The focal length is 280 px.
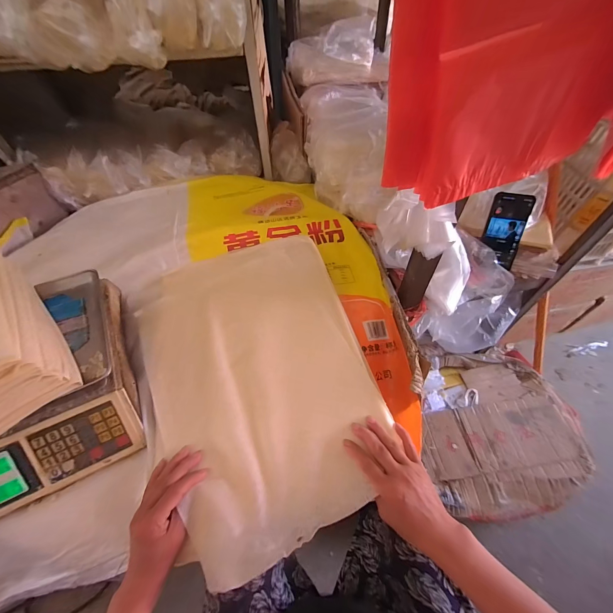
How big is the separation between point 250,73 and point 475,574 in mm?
964

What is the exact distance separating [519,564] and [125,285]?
3.819ft

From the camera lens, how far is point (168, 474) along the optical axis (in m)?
0.38

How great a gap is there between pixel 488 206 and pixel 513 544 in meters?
0.86

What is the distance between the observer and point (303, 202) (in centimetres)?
74.4

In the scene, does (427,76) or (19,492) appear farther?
(19,492)

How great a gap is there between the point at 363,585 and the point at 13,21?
3.787 feet

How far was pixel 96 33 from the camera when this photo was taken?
560 mm

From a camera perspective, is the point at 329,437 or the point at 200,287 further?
the point at 200,287

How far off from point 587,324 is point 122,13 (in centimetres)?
159.7

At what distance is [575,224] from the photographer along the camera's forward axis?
0.67 meters

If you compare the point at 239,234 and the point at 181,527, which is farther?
the point at 239,234

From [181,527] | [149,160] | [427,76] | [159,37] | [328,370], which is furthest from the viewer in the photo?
[149,160]

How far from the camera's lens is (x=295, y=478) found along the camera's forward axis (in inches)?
14.80

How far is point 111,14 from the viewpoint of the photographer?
1.781 ft

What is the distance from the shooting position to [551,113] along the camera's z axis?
238 mm

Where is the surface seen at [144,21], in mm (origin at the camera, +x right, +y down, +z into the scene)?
(-312, -551, 544)

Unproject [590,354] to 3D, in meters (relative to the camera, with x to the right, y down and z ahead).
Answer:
(1.055, 0.180, 1.044)

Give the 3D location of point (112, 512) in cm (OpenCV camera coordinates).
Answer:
(-26.9, 28.5, 38.9)

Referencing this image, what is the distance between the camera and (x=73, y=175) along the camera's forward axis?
81.5 centimetres

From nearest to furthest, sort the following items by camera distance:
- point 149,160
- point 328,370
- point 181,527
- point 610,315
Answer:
1. point 181,527
2. point 328,370
3. point 149,160
4. point 610,315

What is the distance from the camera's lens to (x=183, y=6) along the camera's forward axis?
52.3 cm

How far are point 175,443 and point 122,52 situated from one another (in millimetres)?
777
